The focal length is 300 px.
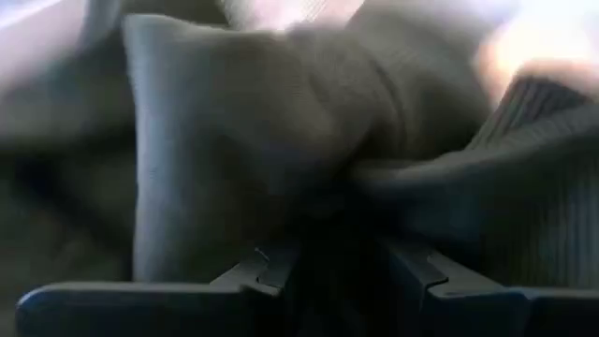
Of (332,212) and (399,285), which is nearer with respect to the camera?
(399,285)

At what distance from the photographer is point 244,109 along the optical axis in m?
0.079

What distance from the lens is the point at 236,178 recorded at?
0.085 meters

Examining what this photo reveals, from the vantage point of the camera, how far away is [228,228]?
0.090 meters

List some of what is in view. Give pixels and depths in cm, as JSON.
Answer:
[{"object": "dark olive garment", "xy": [243, 159], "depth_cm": 8.2}]

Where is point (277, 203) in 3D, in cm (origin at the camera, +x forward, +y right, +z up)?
(8.9, -0.7, -0.9)

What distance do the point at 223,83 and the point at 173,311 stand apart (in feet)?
0.192

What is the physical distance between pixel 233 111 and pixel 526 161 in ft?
0.241

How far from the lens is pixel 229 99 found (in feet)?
0.259

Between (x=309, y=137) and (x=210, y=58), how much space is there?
33 mm

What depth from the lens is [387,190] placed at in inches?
3.14

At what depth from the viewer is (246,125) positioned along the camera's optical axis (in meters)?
0.080

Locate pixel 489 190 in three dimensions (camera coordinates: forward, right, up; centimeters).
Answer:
(7.4, 4.6, -0.5)

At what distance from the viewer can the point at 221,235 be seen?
0.090m

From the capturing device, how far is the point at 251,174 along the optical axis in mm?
84

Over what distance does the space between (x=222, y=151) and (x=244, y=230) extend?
25 millimetres
